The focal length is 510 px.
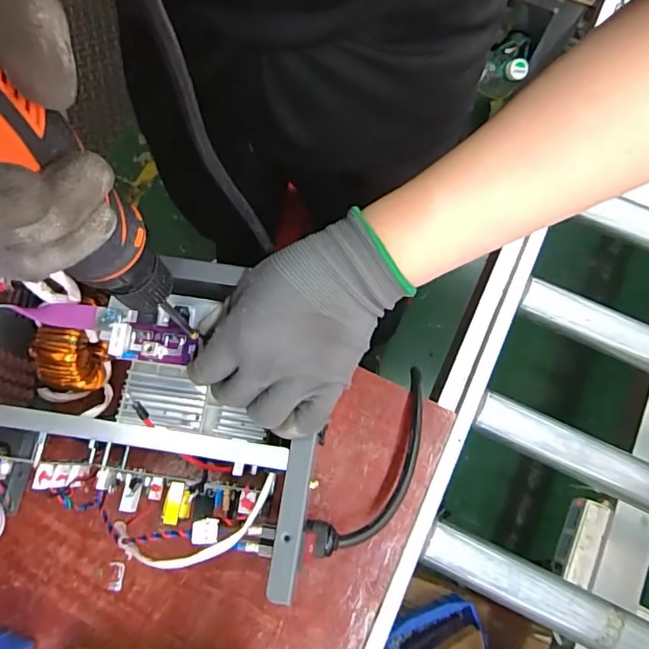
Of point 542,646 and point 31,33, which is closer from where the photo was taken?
point 31,33

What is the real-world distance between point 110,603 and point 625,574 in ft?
2.099

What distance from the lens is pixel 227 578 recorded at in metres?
0.436

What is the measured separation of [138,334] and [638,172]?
12.61 inches

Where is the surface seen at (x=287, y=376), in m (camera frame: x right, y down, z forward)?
(-0.021, 0.031, 0.297)

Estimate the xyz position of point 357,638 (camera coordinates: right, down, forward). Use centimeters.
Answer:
(2.9, 26.9, 43.5)

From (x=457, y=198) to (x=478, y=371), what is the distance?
0.309 m

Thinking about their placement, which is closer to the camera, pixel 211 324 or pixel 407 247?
pixel 407 247

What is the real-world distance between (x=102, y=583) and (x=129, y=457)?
0.106m

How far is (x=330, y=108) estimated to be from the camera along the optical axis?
0.407 metres

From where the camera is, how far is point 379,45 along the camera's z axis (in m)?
0.368

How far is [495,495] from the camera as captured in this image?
1.271 metres

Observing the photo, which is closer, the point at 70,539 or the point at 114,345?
the point at 114,345

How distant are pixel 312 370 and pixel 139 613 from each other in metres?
0.291

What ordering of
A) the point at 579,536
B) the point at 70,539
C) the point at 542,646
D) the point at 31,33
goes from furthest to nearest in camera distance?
the point at 542,646
the point at 579,536
the point at 70,539
the point at 31,33

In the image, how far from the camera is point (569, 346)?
1.378 meters

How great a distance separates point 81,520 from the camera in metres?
0.446

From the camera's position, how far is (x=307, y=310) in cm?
29.4

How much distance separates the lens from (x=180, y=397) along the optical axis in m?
0.433

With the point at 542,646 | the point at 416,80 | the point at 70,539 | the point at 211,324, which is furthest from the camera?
the point at 542,646

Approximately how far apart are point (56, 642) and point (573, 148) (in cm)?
52.4

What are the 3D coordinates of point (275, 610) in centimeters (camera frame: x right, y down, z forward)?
(-4.1, 24.0, 42.6)

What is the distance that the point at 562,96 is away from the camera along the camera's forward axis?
0.253m
